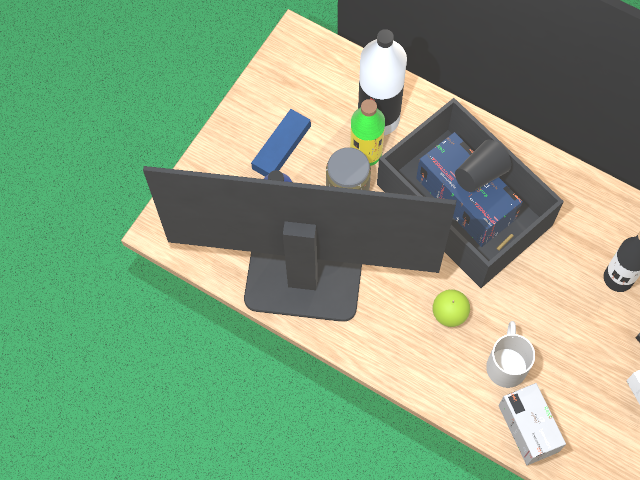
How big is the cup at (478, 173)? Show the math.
Actual size ≈ 10.6 cm
Endpoints: (463, 188), (503, 149)
Size in the image = √((503 - 463)² + (188 - 149)²) = 56 px
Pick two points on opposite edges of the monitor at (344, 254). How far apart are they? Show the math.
Actual size ≈ 50.9 cm
Endpoints: (166, 235), (440, 265)
Size in the image = √((440 - 166)² + (265 - 235)²) = 276 px
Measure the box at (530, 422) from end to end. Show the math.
Actual size ≈ 12.7 cm
Endpoints: (515, 391), (547, 456)
Size in the image = √((547 - 515)² + (456 - 391)²) = 72 px
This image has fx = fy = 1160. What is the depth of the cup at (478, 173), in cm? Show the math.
Depth = focal length · actual size / size in the image = 1160 · 10.6 / 56 = 219.6 cm
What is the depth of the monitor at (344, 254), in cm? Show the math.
Depth = focal length · actual size / size in the image = 1160 · 50.9 / 276 = 213.9 cm
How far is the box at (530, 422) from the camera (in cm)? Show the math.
Depth = focal length · actual size / size in the image = 1160 · 12.7 / 72 = 204.6 cm
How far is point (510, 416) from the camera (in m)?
2.104
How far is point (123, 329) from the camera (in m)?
3.078
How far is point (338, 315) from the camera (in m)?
2.225
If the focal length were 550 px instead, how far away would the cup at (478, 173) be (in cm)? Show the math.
Depth = focal length · actual size / size in the image = 550 · 10.6 / 56 = 104.1 cm
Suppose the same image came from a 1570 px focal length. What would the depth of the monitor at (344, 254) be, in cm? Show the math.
Depth = focal length · actual size / size in the image = 1570 · 50.9 / 276 = 289.5 cm
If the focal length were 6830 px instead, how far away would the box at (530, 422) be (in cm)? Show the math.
Depth = focal length · actual size / size in the image = 6830 · 12.7 / 72 = 1204.7 cm
